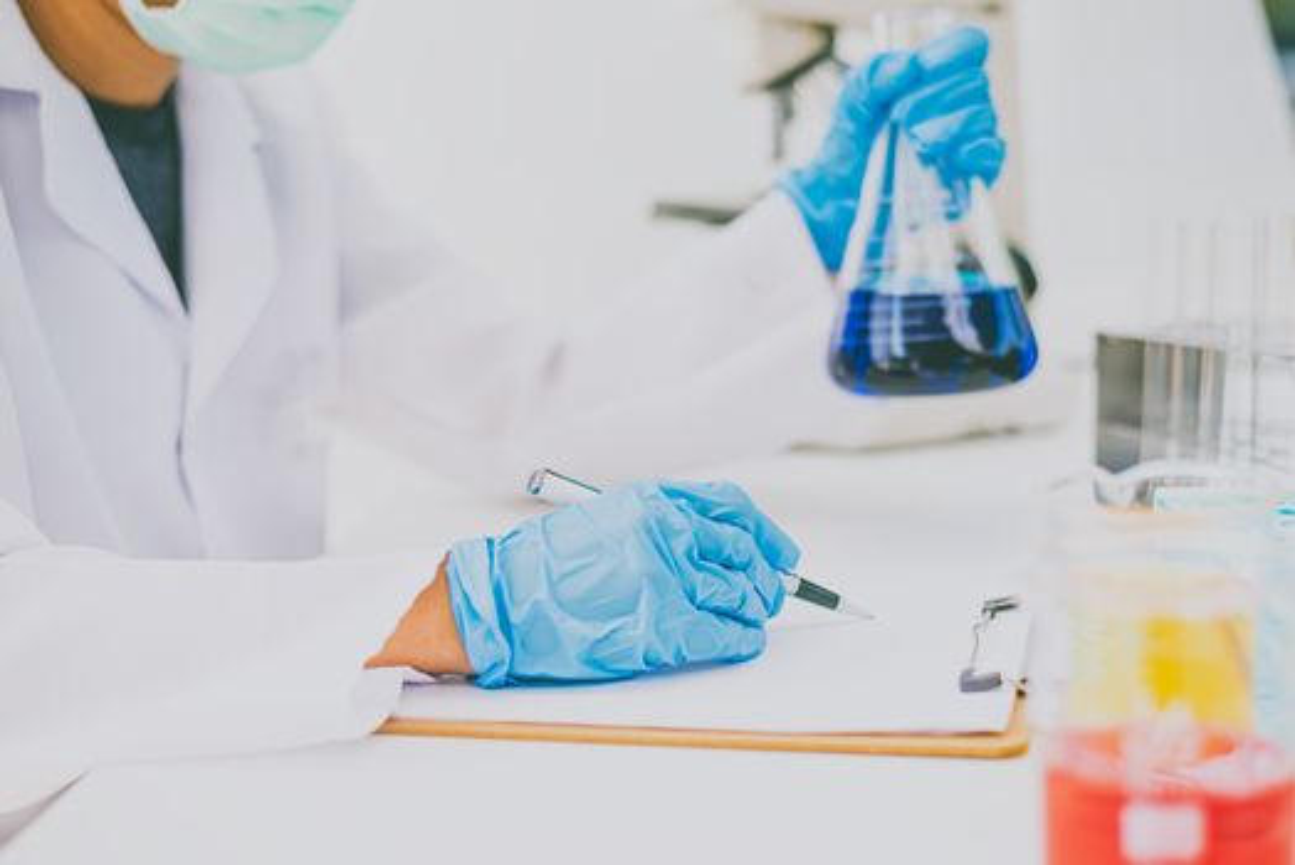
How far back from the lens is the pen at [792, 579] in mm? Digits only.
925
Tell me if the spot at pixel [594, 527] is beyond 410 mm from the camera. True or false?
true
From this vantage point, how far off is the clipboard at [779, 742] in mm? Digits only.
820
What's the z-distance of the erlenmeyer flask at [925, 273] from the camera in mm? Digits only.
1033
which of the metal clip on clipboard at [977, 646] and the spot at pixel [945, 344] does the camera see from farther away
spot at pixel [945, 344]
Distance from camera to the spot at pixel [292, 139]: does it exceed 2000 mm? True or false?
false
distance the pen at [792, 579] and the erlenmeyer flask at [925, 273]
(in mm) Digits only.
173
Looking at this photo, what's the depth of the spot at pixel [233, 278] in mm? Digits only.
1170
